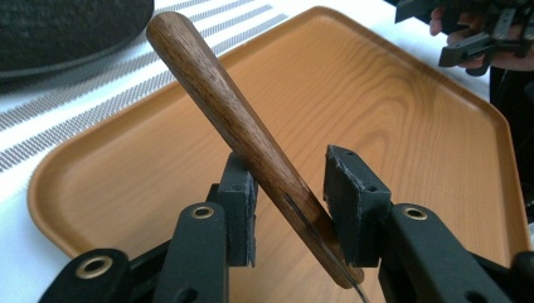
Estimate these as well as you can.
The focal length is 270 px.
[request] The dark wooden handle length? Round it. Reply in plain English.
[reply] Best guess, 10 cm.
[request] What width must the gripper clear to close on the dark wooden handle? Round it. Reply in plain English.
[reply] 1 cm or so.
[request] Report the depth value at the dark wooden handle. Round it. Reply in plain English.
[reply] I'd estimate 8 cm.
